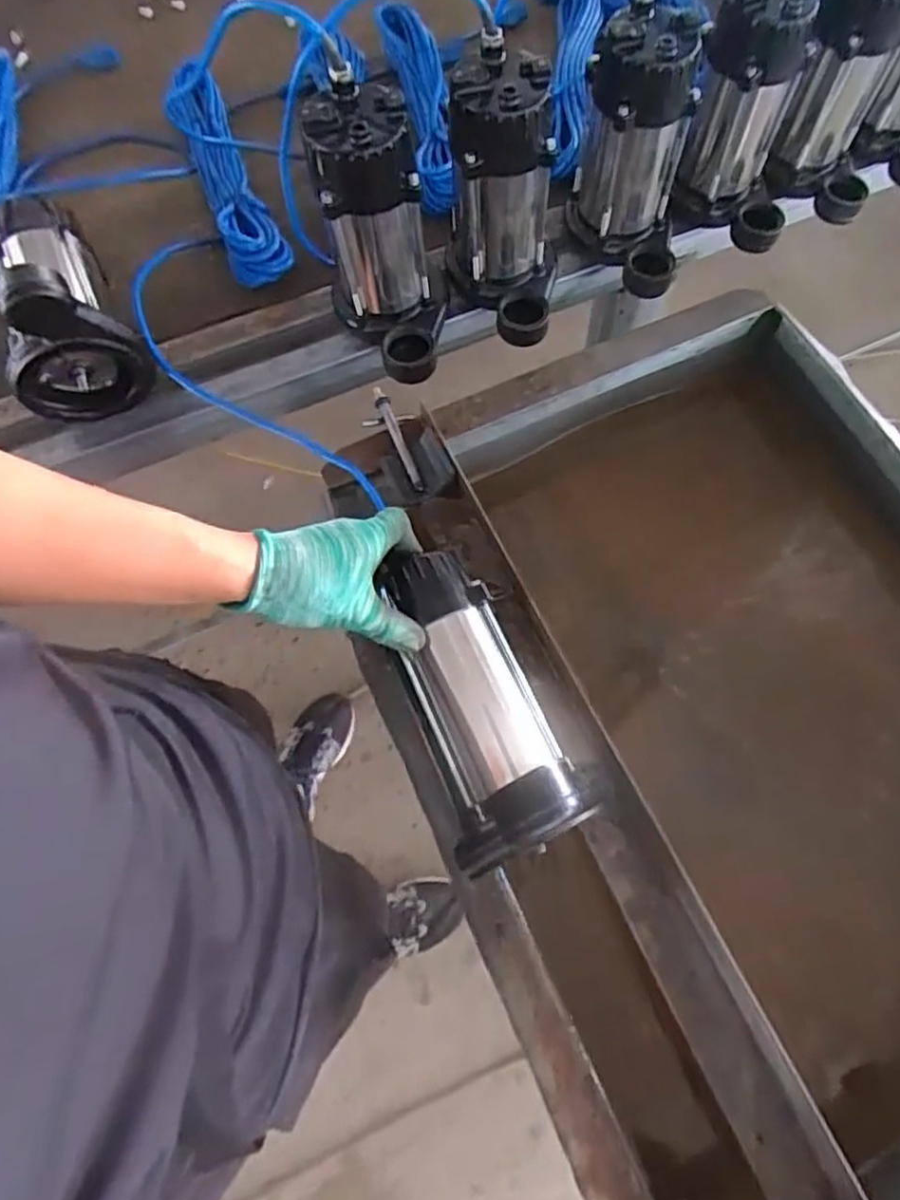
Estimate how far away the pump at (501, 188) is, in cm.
68.3
